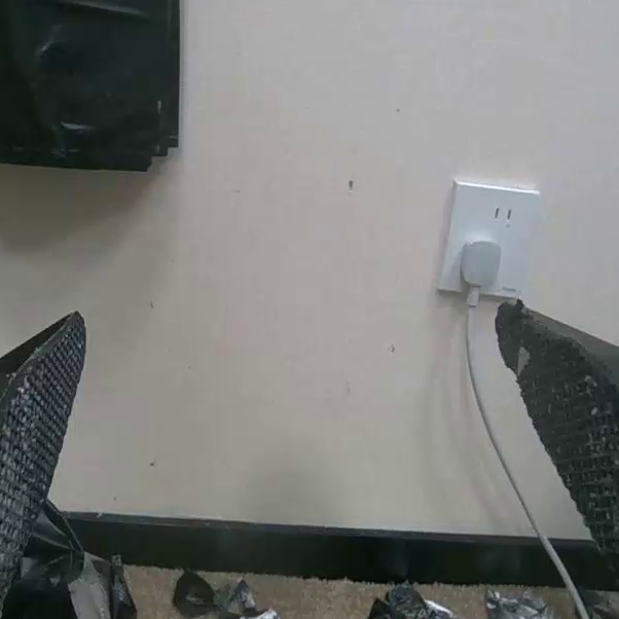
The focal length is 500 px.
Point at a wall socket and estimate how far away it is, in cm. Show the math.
Pixel: (500, 214)
Endpoints: (447, 233), (529, 246)
Apparent size = sqrt((529 - 447)**2 + (246 - 233)**2) = 83 px
True size ~ 9.3 cm
Depth = focal length * true size / apparent size = 500 * 9.3 / 83 = 56.0 cm
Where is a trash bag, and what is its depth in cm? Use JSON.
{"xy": [20, 55], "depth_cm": 38.9}
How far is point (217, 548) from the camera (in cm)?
62.6
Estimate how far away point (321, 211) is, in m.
0.52
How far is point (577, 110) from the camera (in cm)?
50.2
